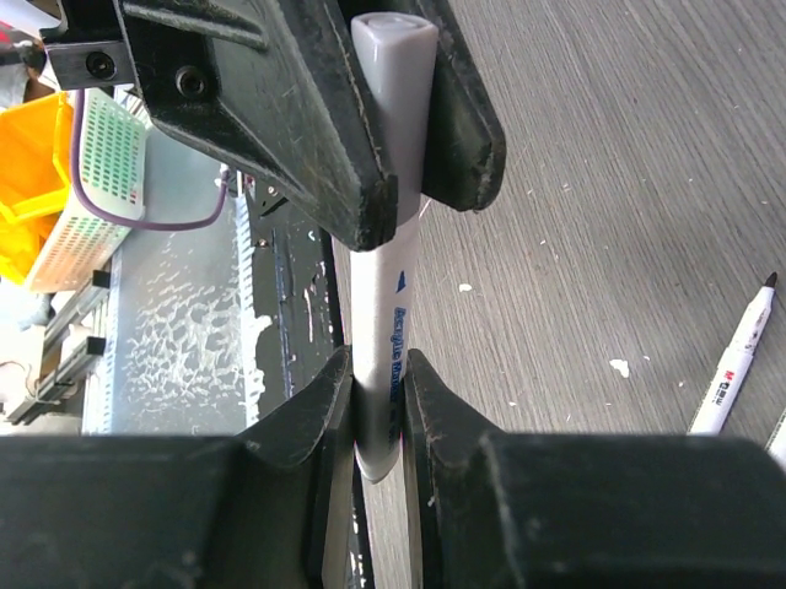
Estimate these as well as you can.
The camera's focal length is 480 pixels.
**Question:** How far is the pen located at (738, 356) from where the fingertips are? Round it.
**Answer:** 16 cm

